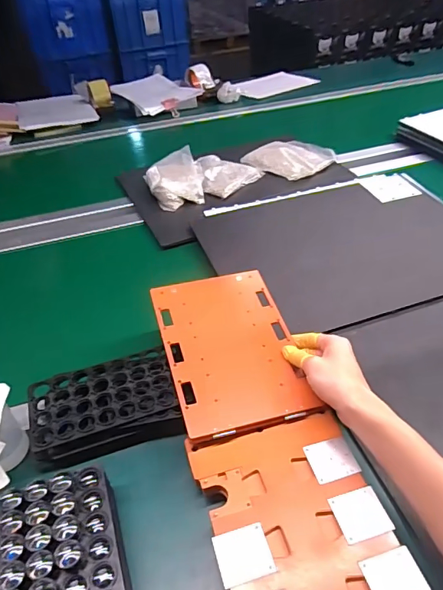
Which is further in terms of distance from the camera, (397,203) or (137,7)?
(137,7)

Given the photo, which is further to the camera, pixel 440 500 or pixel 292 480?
pixel 292 480

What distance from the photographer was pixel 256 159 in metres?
1.05

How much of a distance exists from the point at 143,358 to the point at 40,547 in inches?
9.66

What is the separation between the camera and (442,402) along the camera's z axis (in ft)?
1.72

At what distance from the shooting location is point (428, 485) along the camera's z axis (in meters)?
0.37

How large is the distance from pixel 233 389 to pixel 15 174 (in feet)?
4.46

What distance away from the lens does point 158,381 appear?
52.8cm

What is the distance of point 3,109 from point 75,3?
110.5cm

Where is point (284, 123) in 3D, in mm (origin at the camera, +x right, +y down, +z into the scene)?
(383, -1035, 2674)

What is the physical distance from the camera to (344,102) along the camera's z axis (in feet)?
8.26

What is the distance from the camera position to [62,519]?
1.250 ft

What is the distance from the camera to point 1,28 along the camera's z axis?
1.59 meters

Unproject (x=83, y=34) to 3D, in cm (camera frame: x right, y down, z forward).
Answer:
(-68.0, -127.9, 220.2)

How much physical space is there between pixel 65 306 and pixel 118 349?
151 millimetres

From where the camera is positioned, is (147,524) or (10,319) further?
(10,319)

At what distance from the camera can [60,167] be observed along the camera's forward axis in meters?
1.62

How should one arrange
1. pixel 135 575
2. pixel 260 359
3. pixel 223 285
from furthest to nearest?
pixel 223 285, pixel 260 359, pixel 135 575

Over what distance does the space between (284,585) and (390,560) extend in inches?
3.86

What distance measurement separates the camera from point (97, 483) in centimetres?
42.3

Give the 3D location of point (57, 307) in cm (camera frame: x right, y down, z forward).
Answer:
(-36.6, 2.8, 96.2)

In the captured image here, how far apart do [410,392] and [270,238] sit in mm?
382

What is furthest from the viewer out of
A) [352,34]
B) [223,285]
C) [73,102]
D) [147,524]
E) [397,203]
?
[352,34]
